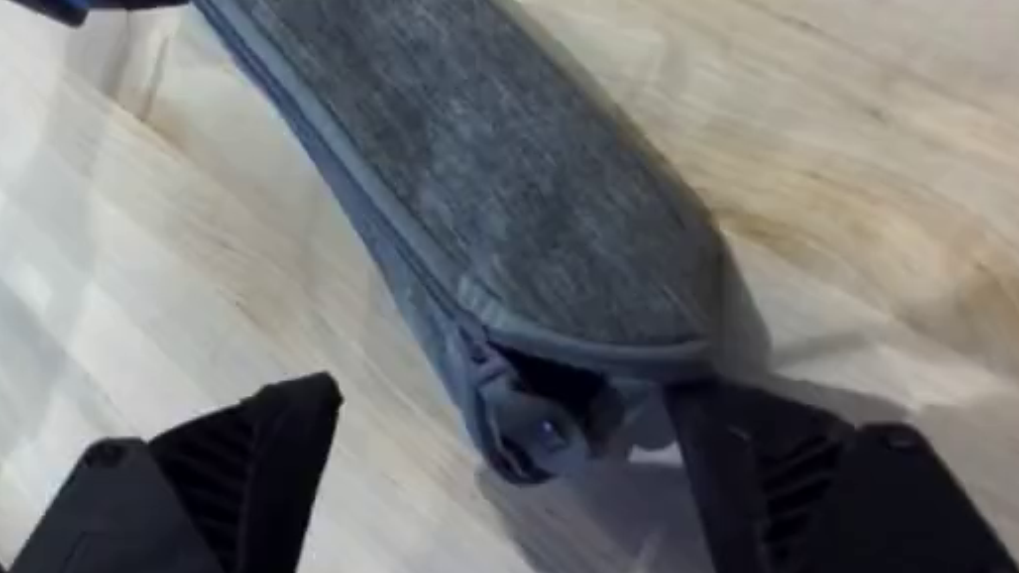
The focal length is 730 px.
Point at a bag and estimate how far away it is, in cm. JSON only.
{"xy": [544, 246], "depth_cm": 18.7}
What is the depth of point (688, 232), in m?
0.210
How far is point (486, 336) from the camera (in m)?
0.183
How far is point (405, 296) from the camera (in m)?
0.210
